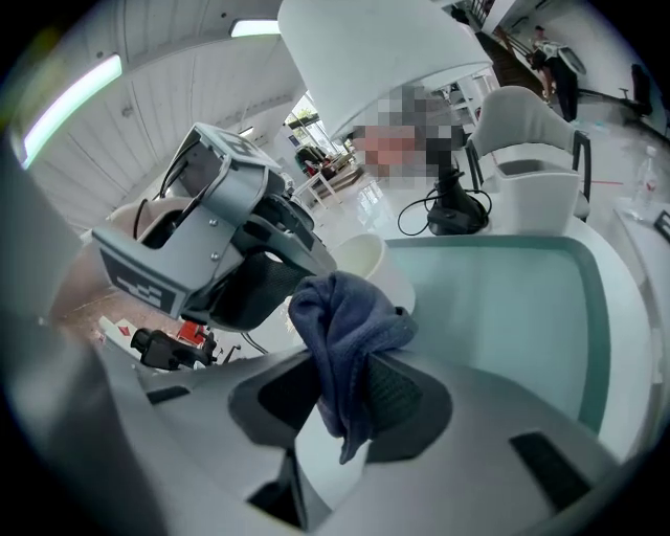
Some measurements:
**Question:** In terms of distance to the camera, which is greater: the cloth at (x=344, y=320) or pixel (x=338, y=240)?
**Answer:** Pixel (x=338, y=240)

**Question:** Find the depth of pixel (x=282, y=137). (in centimeters)
**Answer:** 379.4 centimetres

**Question:** How far is the cloth at (x=344, y=320) to pixel (x=386, y=195) in centimeters?
**Answer:** 229.4 centimetres

**Question:** At what distance from the camera does pixel (x=360, y=322) appear in centimeters?
**Answer:** 9.5 centimetres

